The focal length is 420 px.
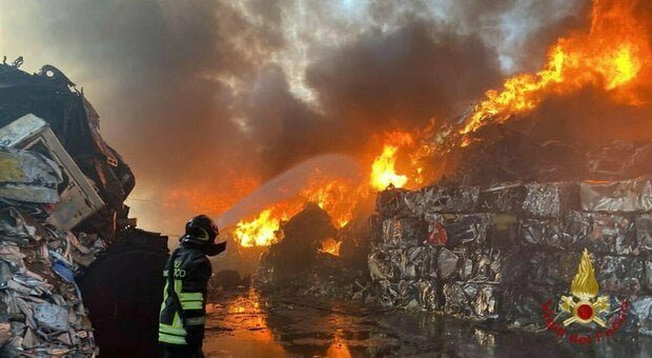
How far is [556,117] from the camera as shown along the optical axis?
14211 mm

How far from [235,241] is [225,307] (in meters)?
11.5

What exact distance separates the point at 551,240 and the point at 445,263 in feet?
7.57

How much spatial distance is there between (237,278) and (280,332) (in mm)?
7221

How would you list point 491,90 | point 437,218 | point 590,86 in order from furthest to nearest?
1. point 491,90
2. point 590,86
3. point 437,218

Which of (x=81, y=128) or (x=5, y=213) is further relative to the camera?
(x=81, y=128)

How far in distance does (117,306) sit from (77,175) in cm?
268

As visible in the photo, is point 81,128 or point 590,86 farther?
point 590,86

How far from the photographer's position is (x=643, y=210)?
771 cm

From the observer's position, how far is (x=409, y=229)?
428 inches

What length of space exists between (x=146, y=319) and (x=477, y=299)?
6.81m

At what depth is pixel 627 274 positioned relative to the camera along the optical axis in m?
7.78

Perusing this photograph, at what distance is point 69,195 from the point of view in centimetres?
648

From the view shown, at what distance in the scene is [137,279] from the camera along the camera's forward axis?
5.10 metres

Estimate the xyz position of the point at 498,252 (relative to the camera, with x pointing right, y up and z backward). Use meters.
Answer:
(3.74, -1.58, -9.02)

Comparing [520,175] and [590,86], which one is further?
[590,86]

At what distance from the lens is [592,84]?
606 inches

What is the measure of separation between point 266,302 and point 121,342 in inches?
262

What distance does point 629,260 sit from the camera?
25.6 ft

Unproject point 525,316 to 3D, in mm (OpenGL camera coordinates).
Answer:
(4024, -2771, -8438)

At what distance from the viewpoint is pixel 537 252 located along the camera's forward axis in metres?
8.73

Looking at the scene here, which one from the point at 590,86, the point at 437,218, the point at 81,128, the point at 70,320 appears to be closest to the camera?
the point at 70,320

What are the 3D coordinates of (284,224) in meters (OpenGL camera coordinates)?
(-1.70, -1.88, -17.14)
